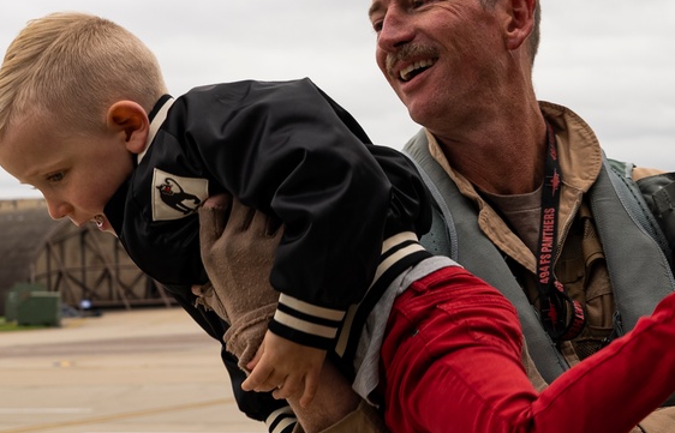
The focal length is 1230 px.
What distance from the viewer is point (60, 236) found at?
70013 mm

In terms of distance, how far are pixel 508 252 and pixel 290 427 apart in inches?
24.2

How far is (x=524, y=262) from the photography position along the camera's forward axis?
2707 millimetres

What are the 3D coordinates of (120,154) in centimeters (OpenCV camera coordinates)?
(-47, -14, 266)

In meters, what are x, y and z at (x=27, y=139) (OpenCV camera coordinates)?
(-0.65, -0.16, 2.58)

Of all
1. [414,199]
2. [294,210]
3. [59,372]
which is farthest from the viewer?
[59,372]

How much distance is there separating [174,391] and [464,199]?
15449mm

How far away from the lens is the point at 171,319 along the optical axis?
55.6 meters

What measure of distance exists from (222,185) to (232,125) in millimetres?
136

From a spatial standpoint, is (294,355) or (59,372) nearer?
(294,355)

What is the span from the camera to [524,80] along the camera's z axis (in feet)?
10.0

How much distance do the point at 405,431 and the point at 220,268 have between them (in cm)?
47

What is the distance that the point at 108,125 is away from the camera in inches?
103

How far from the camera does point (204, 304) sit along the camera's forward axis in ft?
8.69

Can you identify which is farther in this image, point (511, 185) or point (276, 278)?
point (511, 185)

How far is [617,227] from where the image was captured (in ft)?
8.92

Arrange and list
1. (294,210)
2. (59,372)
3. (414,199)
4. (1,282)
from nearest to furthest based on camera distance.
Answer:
(294,210), (414,199), (59,372), (1,282)

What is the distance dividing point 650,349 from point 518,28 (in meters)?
1.33

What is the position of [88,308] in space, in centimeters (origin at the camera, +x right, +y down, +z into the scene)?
(-1344, 498, 6643)

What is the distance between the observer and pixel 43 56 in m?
2.60

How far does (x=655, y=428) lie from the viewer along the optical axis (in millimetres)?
2418

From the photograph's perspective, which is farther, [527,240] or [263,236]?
[527,240]

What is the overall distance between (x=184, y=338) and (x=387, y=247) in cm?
3477
